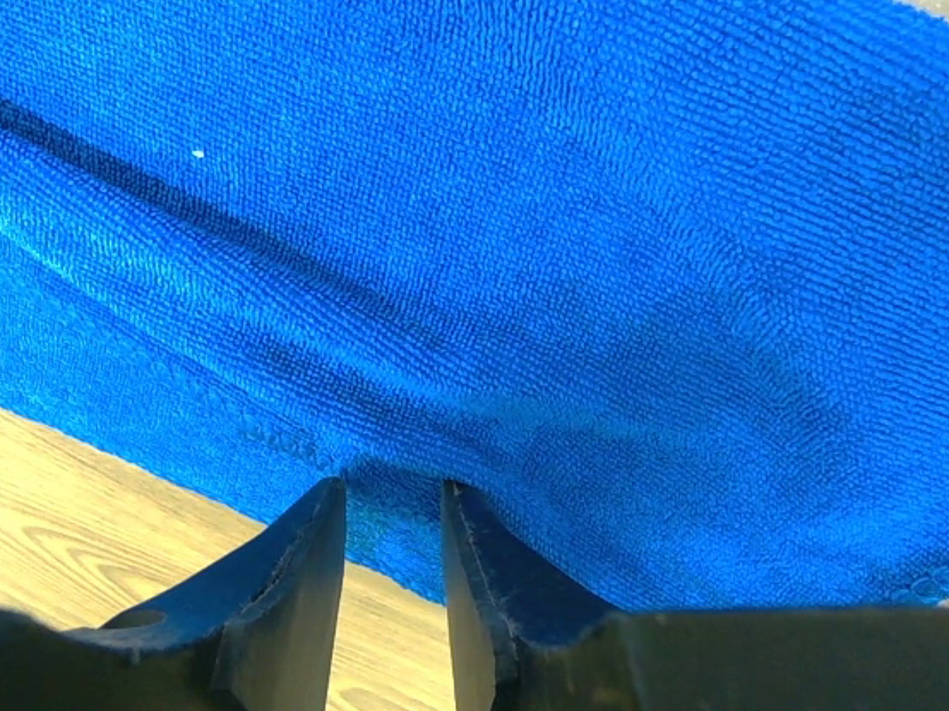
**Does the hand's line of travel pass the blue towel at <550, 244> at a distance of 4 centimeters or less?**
No

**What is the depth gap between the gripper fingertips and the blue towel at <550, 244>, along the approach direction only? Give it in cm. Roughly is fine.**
1 centimeter

